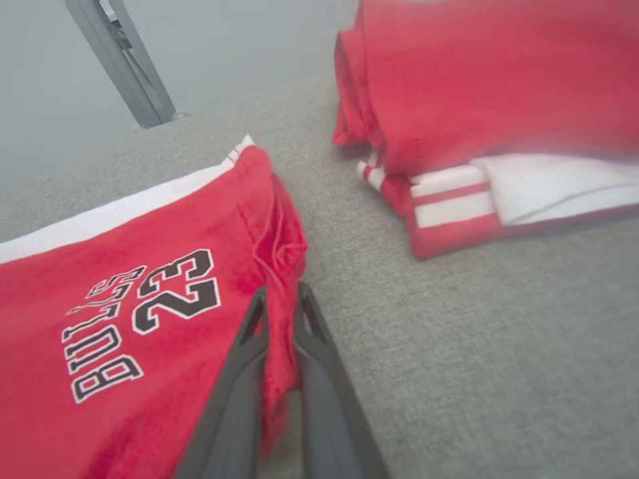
distance camera to the surface at (426, 323): 12 cm
distance from camera to the surface at (482, 184): 13 cm
distance camera to the surface at (243, 83): 57 cm
the surface at (482, 184) to the surface at (426, 323) dist: 6 cm
excess range of the surface at (28, 19) relative to the surface at (390, 106): 26 cm
